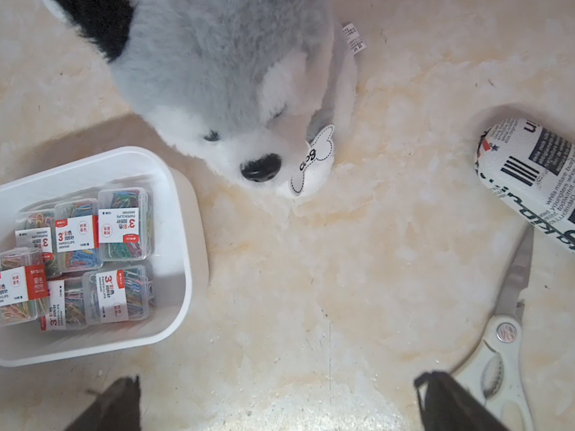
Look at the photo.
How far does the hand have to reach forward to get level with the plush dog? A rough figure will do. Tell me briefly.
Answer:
About 0.09 meters.
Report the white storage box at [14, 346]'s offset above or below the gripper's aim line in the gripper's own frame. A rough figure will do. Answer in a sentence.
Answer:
Move 0.19 meters down.
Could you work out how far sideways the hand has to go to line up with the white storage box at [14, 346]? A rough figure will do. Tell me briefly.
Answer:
0.27 meters left.
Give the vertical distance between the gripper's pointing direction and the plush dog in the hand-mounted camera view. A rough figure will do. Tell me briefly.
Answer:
About 0.08 meters up.
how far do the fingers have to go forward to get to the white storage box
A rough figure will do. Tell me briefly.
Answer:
The white storage box: 0.19 meters.
